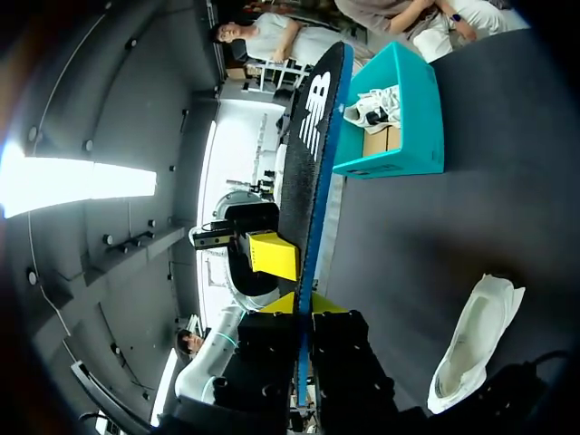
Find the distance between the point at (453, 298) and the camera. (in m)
About 0.261 m.
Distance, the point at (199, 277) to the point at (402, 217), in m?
About 5.204 m.
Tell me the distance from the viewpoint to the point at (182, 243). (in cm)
About 414.9 cm.
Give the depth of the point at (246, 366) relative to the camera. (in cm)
About 5.7 cm.
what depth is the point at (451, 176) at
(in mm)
About 295 mm.
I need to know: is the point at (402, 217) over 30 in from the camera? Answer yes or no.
No.
